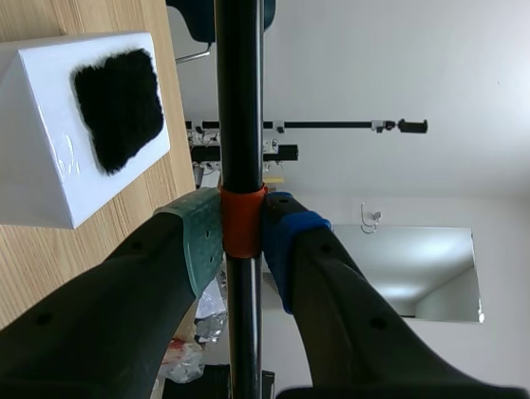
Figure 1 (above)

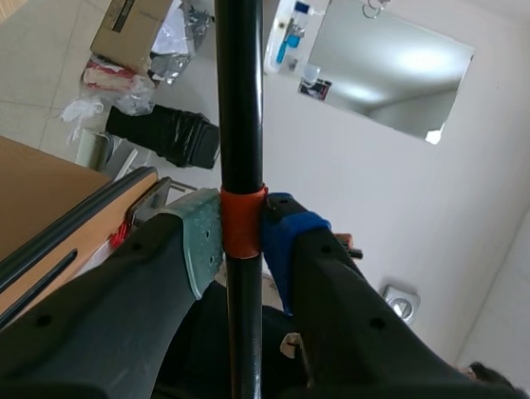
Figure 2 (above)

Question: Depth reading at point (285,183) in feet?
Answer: 7.6 feet

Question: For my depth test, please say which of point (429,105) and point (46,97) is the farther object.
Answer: point (429,105)

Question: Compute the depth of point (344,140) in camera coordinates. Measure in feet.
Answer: 7.3 feet

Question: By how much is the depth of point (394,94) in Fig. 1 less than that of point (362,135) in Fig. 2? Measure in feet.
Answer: 1.8 feet

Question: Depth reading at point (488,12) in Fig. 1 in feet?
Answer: 4.2 feet

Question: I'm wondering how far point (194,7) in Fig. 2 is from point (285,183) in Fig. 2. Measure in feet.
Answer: 3.6 feet

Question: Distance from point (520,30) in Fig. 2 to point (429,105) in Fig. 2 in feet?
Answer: 2.1 feet

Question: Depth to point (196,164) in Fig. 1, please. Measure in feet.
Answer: 7.0 feet

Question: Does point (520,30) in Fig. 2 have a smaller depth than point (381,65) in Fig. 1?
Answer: no

